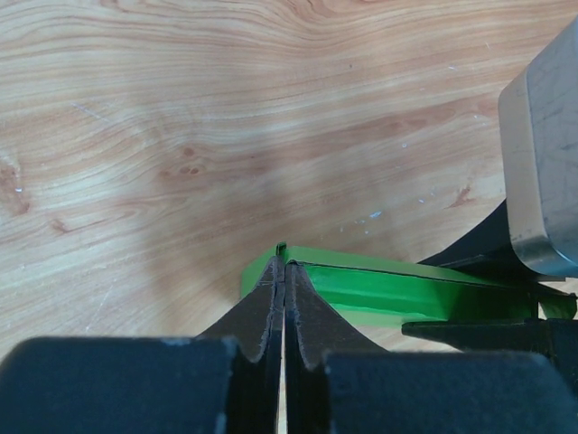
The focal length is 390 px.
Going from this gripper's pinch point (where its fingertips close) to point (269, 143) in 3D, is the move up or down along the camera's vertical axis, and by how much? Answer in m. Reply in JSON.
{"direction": "up", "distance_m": 0.064}

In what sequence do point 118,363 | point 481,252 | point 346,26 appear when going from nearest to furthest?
point 118,363 < point 481,252 < point 346,26

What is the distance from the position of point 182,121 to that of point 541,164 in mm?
180

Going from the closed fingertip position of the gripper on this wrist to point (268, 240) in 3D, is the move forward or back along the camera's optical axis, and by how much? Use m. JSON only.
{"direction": "forward", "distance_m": 0.087}

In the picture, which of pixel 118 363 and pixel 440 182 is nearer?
pixel 118 363

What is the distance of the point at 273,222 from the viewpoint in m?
0.24

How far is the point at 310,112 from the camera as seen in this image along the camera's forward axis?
249 mm

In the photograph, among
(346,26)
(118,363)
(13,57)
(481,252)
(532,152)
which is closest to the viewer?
(118,363)

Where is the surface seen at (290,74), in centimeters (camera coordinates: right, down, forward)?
(0.1, -9.0, 24.7)

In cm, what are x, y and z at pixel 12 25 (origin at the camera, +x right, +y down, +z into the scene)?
(-14.3, -9.8, 19.9)

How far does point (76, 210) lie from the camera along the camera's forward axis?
20.3 cm

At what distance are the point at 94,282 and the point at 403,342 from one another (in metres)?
0.19

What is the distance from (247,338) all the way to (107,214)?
161 millimetres

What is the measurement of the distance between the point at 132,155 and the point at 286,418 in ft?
0.59

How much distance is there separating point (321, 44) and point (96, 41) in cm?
13.4

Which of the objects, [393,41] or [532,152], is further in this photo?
[393,41]

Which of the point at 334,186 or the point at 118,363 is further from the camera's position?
the point at 334,186

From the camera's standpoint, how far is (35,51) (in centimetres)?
20.2

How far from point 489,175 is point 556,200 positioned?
0.21 m

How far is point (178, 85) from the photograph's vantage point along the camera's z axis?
22.4cm

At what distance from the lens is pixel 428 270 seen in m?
0.17

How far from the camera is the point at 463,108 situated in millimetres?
290

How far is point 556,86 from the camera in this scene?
0.330 ft

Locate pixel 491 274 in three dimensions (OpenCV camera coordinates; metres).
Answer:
(0.089, 0.025, 0.171)

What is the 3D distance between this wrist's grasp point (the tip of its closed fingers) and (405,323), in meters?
0.07

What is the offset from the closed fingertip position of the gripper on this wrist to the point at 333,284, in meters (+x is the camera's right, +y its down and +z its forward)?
(0.020, 0.008, 0.006)

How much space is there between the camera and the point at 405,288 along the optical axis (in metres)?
0.16
